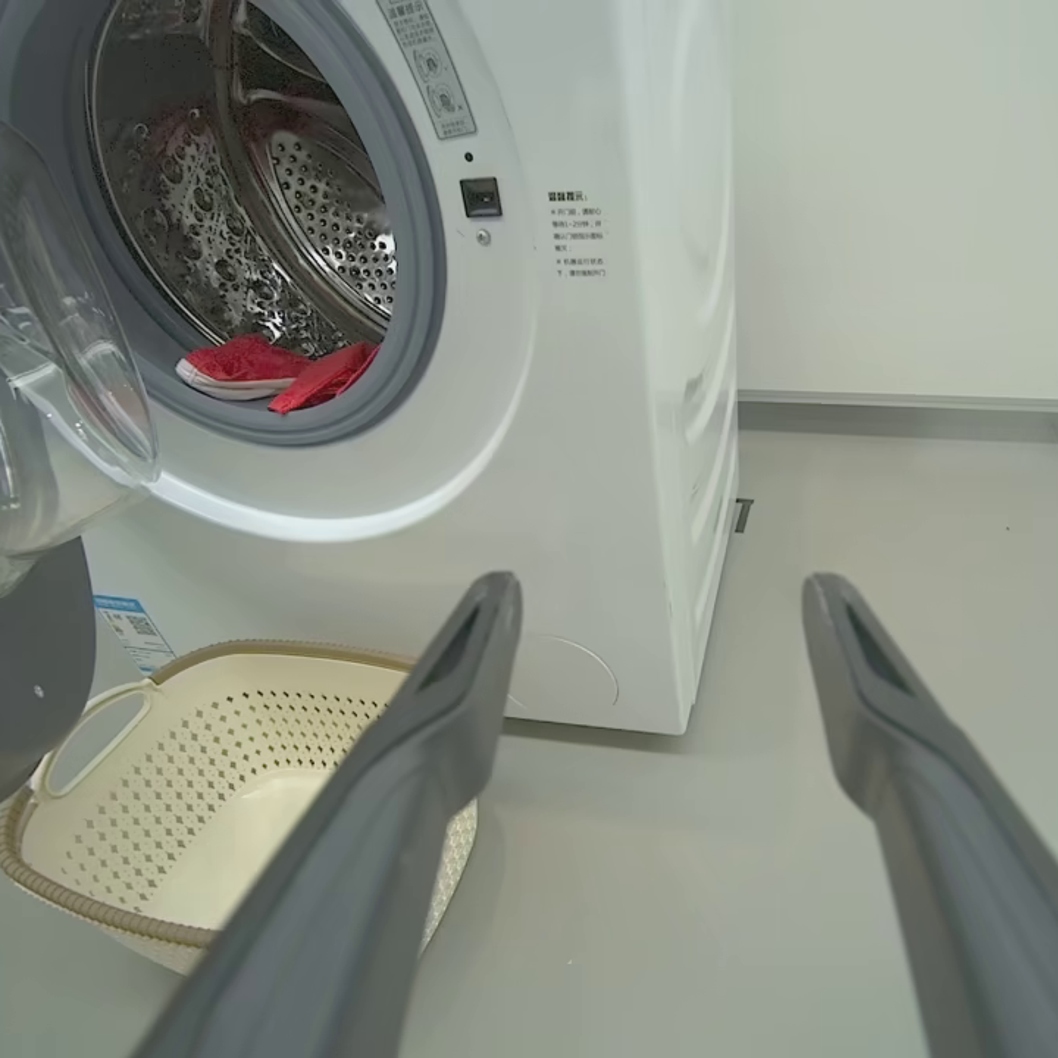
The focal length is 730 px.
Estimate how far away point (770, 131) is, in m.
0.810
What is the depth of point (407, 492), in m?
0.507
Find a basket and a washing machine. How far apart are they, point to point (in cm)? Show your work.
Basket: at (140, 842), depth ≈ 51.3 cm
Washing machine: at (415, 178), depth ≈ 38.1 cm
Difference in the image plane ≈ 47.5 cm
Depth difference = 51.3 − 38.1 = 13.2 cm
Total distance = √(difference in the image plane² + depth difference²) = √(47.5² + 13.2²) = 49.3 cm
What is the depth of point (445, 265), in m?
0.407
